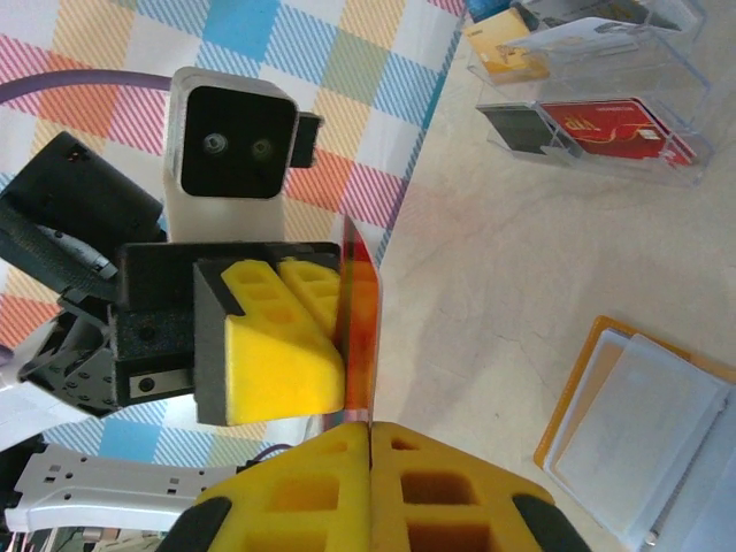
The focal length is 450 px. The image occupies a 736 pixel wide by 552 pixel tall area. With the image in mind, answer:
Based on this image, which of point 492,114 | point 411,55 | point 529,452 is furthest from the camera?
point 411,55

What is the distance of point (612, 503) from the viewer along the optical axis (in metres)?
0.232

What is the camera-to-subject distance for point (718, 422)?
19.8 centimetres

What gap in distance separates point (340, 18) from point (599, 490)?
0.675 m

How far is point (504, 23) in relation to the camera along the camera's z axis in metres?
0.312

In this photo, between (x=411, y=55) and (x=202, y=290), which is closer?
(x=202, y=290)

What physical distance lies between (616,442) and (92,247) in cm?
28.6

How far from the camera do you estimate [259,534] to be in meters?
0.058

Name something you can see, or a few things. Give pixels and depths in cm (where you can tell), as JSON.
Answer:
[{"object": "card", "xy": [365, 334], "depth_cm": 10.2}, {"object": "clear stand", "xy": [598, 128]}]

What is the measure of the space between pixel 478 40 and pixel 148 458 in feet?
2.464

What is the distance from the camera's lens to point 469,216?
0.475 m

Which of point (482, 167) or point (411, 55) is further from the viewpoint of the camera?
point (411, 55)

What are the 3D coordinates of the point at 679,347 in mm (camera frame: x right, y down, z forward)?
(163, 36, 230)

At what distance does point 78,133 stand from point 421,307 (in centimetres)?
52.8

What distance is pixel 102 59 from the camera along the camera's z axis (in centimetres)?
60.9

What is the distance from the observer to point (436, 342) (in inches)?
18.60

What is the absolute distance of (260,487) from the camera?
6.6 cm

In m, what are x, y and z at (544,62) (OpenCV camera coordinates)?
(0.122, -0.144, 0.300)
